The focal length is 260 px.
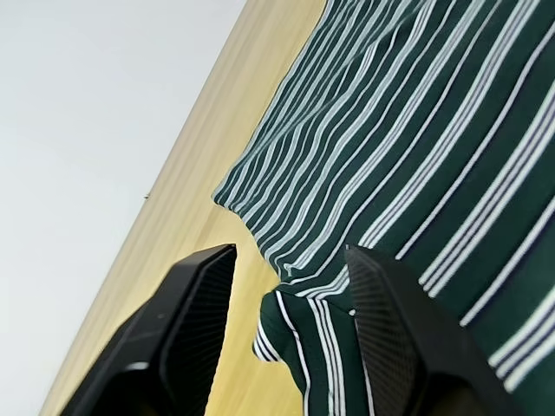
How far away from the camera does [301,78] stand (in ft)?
1.021

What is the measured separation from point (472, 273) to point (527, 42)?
119 mm

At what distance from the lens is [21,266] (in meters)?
0.613

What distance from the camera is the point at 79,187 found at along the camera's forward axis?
651mm

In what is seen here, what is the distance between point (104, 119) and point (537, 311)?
0.828 metres

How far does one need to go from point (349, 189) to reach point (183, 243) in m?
0.268

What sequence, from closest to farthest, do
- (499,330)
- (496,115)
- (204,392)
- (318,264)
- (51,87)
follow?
1. (204,392)
2. (499,330)
3. (496,115)
4. (318,264)
5. (51,87)

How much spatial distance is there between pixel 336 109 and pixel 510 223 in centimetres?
16.3

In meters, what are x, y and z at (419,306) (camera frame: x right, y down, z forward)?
(0.032, 0.019, 0.061)

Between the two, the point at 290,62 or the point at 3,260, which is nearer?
the point at 290,62

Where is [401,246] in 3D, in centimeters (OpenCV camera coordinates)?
(6.2, 1.1, 13.5)

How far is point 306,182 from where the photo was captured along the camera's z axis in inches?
8.50

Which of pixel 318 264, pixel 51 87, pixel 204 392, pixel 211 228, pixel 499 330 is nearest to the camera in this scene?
pixel 204 392

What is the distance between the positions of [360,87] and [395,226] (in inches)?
5.30

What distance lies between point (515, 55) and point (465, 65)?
0.025 meters

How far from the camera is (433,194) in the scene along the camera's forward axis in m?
0.135

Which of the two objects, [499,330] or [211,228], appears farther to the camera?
[211,228]

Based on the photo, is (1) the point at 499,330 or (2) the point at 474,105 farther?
(2) the point at 474,105

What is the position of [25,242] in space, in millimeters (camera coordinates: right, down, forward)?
(-600, 40, 610)

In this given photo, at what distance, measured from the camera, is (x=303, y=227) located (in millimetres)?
197

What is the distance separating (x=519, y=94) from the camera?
0.121 m

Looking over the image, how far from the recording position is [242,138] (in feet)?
1.212

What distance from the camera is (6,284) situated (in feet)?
1.976
